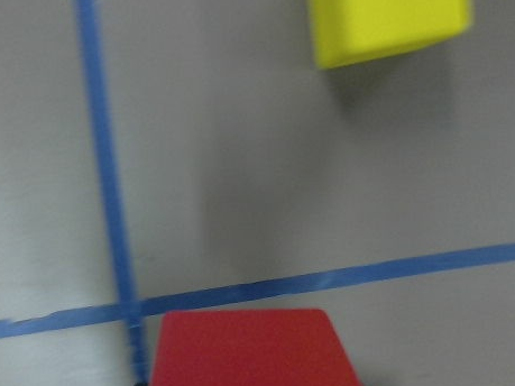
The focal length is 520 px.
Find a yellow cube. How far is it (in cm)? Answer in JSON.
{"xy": [379, 5], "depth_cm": 20.7}
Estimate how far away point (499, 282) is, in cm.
28.0
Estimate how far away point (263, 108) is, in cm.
26.0
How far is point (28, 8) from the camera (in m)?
0.249
